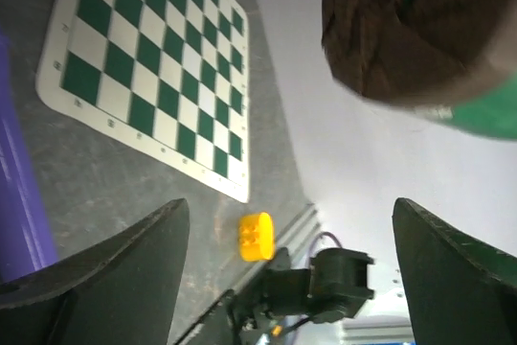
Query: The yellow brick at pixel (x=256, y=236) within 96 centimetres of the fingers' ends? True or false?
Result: true
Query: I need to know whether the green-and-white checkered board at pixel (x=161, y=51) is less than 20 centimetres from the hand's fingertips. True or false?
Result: false
